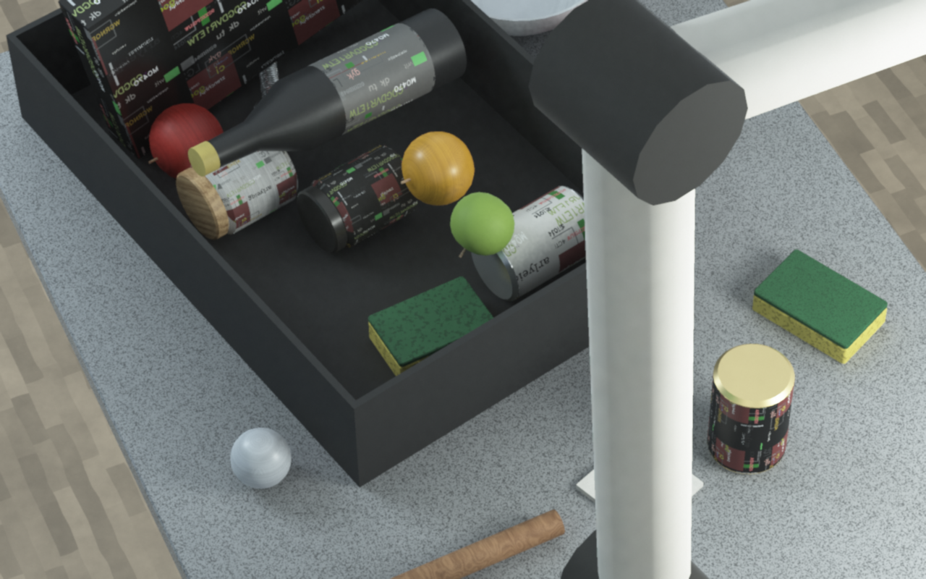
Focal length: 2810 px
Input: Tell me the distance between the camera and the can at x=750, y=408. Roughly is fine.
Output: 2.5 meters
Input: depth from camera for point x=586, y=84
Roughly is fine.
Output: 1.9 meters
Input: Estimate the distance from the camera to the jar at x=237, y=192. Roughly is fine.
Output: 2.8 meters
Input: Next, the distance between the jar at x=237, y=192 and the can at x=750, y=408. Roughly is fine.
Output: 0.6 meters
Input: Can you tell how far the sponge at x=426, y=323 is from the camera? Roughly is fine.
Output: 2.7 meters
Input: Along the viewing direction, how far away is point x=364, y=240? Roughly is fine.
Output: 2.8 meters
